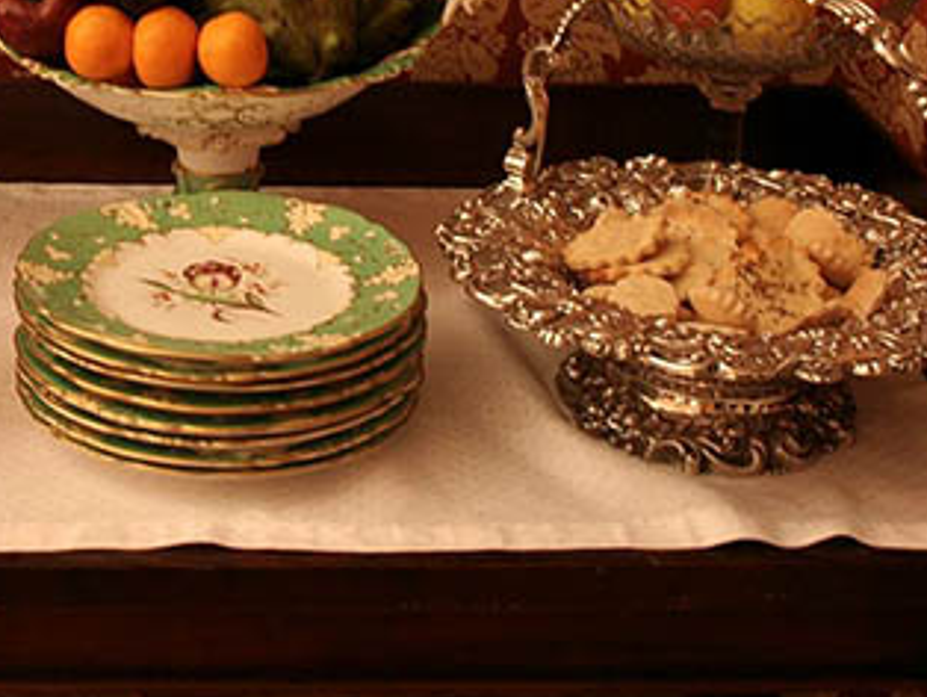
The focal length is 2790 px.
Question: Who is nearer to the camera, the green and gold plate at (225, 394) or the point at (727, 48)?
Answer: The nearer one is the green and gold plate at (225, 394).

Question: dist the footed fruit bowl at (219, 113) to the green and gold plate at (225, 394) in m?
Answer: Roughly 0.24 m.

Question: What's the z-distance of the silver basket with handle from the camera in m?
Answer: Its depth is about 1.57 m.

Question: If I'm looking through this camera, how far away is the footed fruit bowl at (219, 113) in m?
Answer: Roughly 1.77 m from the viewpoint.

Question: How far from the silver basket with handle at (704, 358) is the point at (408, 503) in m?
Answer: They're about 0.19 m apart.

